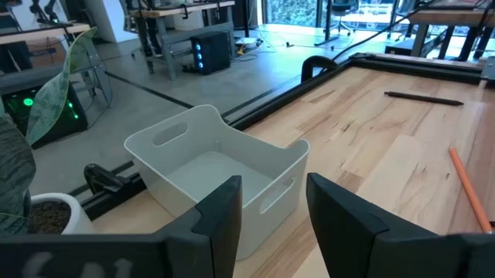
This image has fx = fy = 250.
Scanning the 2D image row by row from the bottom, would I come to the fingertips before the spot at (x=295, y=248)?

no

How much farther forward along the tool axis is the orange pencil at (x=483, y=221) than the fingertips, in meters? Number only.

0.125

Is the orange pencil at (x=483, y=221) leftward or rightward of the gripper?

right

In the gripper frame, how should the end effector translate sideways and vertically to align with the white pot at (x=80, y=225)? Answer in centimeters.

left by 15.7, down by 8.6

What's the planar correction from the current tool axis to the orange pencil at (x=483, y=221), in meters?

right by 0.240, down by 0.116

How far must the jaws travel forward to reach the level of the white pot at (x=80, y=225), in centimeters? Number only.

7.9

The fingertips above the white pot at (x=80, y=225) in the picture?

yes

